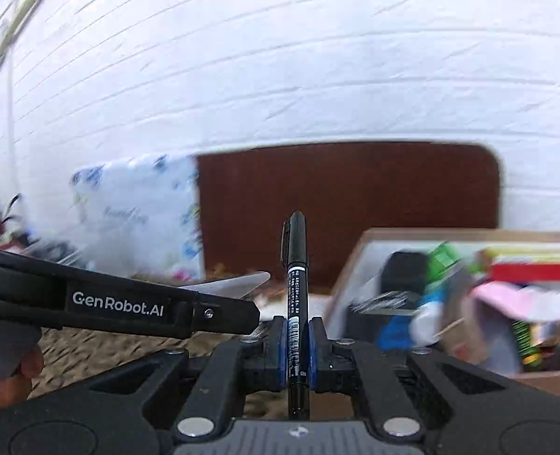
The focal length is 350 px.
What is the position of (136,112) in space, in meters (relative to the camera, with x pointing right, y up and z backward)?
(-0.316, 0.252, -0.691)

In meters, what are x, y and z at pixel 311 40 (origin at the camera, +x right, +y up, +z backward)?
(0.045, 0.294, -0.490)

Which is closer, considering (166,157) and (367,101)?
(367,101)

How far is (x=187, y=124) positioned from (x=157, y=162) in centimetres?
9.5

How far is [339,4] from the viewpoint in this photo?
45.3 centimetres

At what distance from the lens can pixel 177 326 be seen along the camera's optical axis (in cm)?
11.0

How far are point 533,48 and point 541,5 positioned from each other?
7.6cm

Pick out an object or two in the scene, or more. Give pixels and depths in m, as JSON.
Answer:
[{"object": "floral printed sheet", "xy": [135, 213], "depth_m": 0.722}, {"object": "black marker", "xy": [297, 293], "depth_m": 0.140}]

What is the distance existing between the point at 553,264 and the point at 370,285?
20.0 cm

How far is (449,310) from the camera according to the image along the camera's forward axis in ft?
0.79

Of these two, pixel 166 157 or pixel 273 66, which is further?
pixel 166 157

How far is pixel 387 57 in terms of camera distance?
447mm

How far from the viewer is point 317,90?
19.98 inches

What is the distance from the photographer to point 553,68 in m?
0.34

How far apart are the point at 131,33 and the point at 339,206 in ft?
1.98

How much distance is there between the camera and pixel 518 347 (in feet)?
0.71

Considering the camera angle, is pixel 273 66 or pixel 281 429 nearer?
pixel 281 429

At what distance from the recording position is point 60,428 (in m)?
0.05
